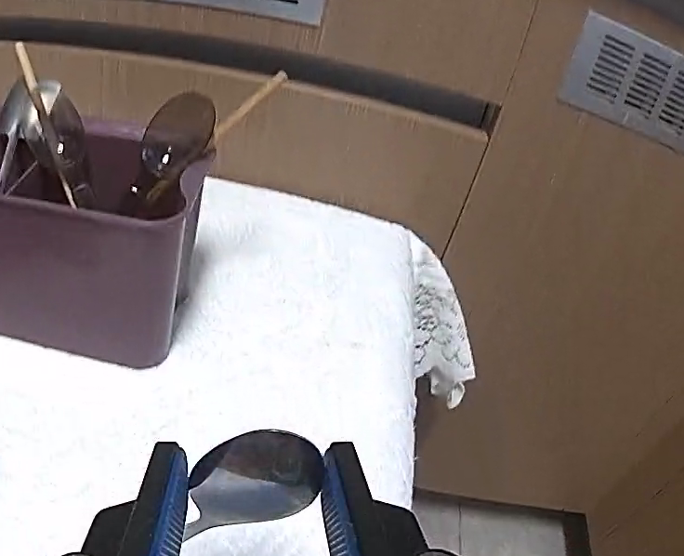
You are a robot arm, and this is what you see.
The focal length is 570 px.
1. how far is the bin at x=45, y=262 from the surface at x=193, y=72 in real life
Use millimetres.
232 millimetres
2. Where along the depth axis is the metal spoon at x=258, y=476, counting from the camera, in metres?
0.134 metres
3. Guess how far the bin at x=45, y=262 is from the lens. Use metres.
0.255 metres
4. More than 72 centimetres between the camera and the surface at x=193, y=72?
no
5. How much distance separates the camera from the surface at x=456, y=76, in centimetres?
41.5 centimetres
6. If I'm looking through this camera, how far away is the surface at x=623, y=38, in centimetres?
38.0 centimetres
